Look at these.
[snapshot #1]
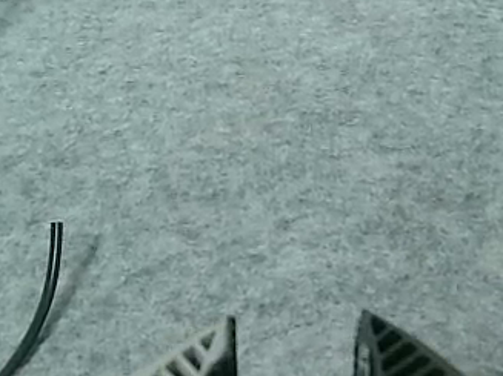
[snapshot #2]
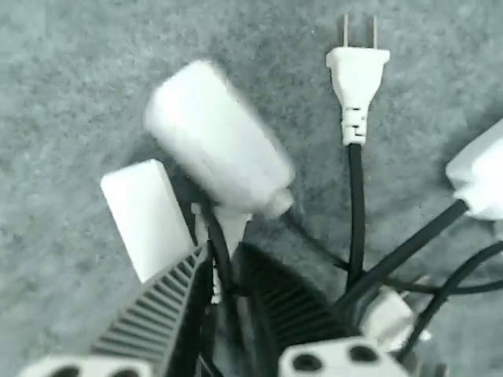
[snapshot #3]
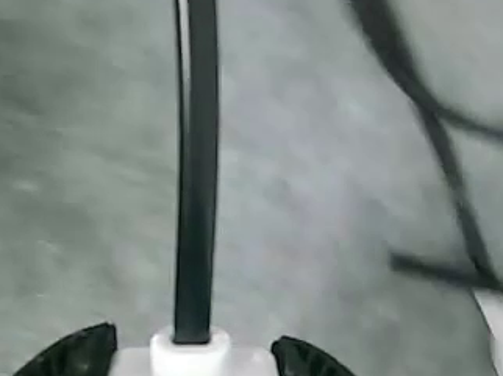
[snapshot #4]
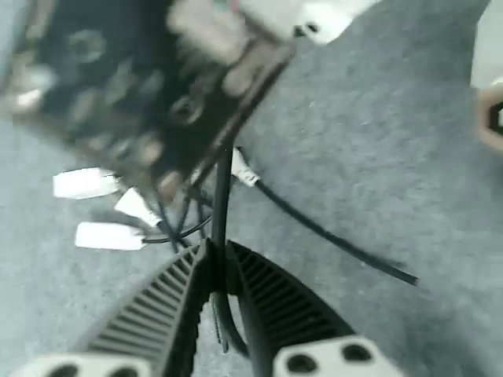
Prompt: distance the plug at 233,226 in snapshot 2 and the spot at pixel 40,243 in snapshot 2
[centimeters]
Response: 8.0 cm

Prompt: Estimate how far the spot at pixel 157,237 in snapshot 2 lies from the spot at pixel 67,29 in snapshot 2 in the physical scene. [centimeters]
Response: 10.0 cm

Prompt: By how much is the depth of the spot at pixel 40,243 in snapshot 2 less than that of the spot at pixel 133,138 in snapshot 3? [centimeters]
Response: 6.2 cm

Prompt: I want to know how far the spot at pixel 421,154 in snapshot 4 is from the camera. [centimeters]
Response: 23.3 cm

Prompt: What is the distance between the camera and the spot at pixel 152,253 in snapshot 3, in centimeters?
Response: 22.0 cm

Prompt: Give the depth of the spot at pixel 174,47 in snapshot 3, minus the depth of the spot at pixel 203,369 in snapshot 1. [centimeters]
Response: 8.7 cm

